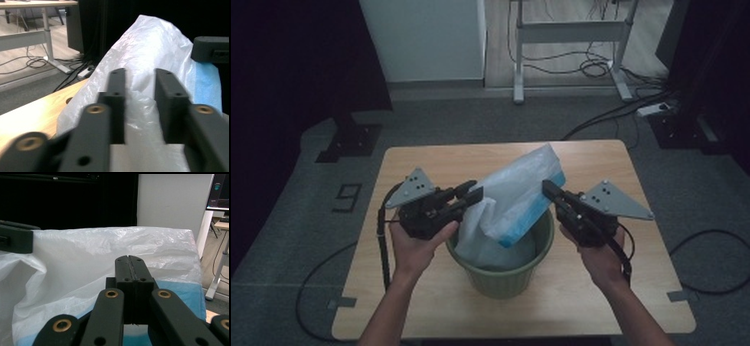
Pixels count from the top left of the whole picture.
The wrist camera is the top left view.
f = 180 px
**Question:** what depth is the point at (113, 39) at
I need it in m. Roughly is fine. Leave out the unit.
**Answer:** 1.69

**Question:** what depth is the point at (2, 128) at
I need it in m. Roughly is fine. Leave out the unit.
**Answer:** 0.48

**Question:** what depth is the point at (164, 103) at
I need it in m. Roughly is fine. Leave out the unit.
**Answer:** 0.09

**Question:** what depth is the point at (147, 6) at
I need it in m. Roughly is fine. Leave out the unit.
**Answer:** 1.41

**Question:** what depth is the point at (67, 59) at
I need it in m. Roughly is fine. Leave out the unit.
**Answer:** 2.31

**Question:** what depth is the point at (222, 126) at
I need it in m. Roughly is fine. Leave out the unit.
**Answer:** 0.06

